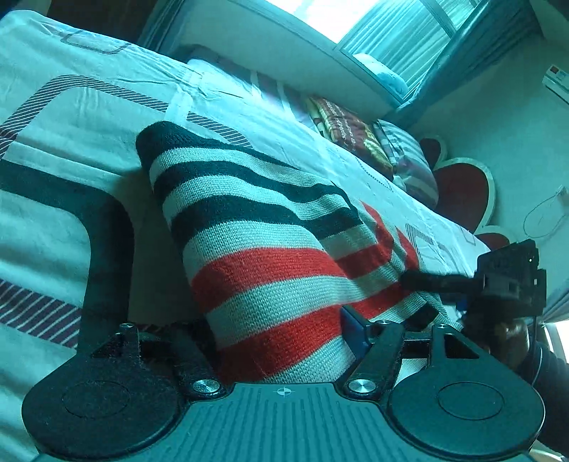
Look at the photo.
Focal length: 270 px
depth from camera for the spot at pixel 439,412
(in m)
0.049 m.
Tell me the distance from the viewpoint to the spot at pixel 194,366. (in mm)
74 mm.
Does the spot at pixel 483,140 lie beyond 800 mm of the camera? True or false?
True.
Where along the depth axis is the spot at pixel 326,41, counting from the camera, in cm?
142.2 cm.
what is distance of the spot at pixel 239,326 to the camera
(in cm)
10.3 cm.
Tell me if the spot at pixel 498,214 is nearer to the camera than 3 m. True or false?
True.
